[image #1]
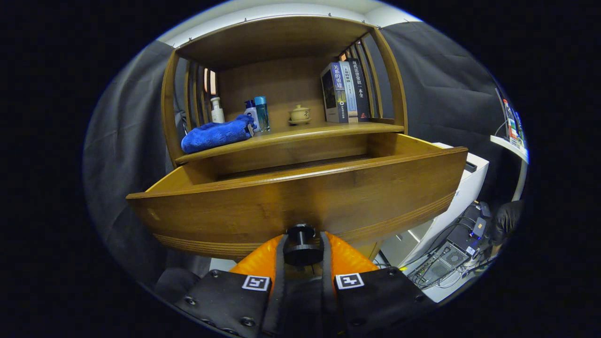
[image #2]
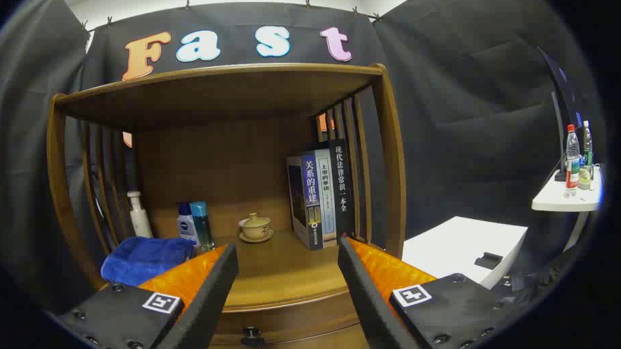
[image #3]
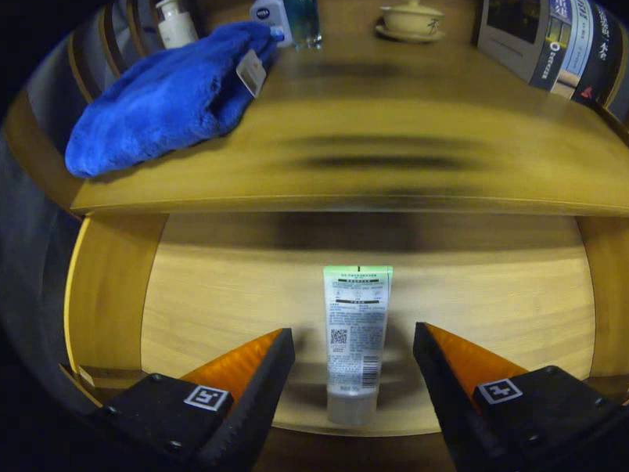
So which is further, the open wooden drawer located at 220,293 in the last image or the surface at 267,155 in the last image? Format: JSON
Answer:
{"value": "open wooden drawer located at 220,293 in the last image"}
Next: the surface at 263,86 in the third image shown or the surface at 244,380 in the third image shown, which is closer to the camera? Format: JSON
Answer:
{"value": "surface at 244,380 in the third image shown"}
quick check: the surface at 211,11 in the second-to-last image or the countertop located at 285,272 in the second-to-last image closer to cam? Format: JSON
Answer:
{"value": "countertop located at 285,272 in the second-to-last image"}
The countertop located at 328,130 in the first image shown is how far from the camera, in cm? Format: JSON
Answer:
{"value_cm": 29.6}
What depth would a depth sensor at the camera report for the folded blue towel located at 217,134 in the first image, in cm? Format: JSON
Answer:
{"value_cm": 29.5}
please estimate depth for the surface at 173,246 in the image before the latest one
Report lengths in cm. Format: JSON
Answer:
{"value_cm": 38.4}
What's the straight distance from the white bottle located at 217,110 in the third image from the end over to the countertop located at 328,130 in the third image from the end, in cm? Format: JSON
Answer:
{"value_cm": 42.7}
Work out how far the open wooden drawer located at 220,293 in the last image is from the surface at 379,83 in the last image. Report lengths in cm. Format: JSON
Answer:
{"value_cm": 24.7}
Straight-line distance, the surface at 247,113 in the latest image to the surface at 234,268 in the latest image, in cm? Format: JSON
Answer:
{"value_cm": 15.0}
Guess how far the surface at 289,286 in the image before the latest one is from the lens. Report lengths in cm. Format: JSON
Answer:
{"value_cm": 35.0}
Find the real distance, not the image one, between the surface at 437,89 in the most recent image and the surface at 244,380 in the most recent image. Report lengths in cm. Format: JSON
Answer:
{"value_cm": 25.0}
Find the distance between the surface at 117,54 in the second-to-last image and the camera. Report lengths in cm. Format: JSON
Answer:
{"value_cm": 61.0}
